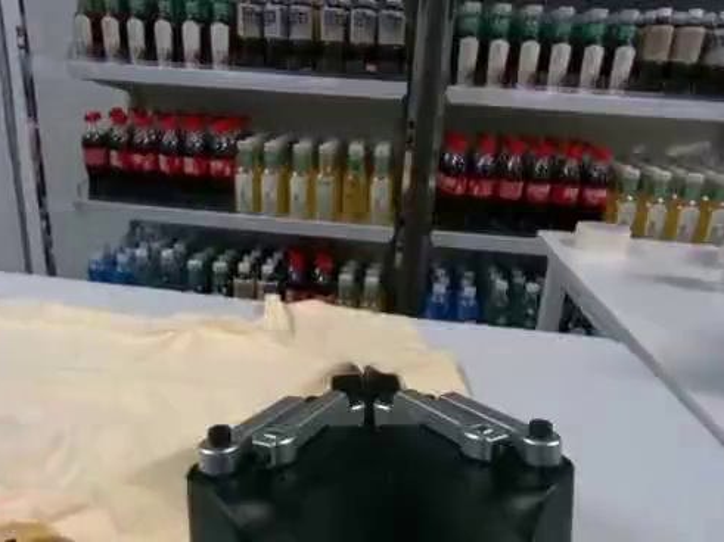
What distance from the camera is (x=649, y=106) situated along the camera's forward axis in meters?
1.17

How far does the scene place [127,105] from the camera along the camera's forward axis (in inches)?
62.29

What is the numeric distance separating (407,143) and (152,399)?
35.73 inches

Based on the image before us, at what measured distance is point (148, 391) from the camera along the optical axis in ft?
1.21

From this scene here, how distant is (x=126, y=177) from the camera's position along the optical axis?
1330mm

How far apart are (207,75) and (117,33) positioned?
0.27 metres

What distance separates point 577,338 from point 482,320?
32.02 inches

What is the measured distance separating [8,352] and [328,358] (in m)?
0.28

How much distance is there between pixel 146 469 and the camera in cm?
29.0

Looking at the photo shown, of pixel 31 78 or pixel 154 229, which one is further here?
pixel 154 229

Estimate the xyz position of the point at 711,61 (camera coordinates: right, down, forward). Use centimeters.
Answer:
(82.2, -49.3, 116.3)

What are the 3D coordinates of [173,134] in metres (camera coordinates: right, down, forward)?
(-0.503, -0.362, 1.291)

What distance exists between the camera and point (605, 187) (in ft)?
4.05

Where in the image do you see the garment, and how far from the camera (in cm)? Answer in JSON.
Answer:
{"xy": [68, 399], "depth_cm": 35.1}

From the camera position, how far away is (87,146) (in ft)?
4.28

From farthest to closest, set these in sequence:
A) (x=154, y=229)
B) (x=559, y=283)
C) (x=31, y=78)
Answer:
(x=154, y=229), (x=31, y=78), (x=559, y=283)

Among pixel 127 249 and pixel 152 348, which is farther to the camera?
pixel 127 249

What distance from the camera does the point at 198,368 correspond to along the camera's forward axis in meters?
0.41
